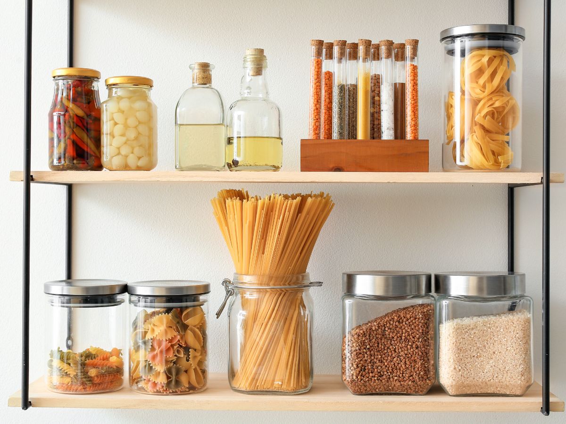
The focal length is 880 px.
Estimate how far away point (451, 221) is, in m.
1.248
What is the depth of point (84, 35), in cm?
126.1
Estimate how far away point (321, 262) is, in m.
1.251
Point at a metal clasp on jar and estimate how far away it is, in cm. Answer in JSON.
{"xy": [232, 291], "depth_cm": 116.0}
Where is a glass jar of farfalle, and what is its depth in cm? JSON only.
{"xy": [169, 336], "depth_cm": 110.5}
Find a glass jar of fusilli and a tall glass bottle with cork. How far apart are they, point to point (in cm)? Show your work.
Glass jar of fusilli: at (85, 335), depth ≈ 114.0 cm
Tall glass bottle with cork: at (254, 121), depth ≈ 113.0 cm
Gap in the image plane ≈ 35.3 cm
Depth gap = 114.0 − 113.0 = 1.0 cm
Distance = √(gap in the image plane² + depth gap²) = √(35.3² + 1.0²) = 35.3 cm
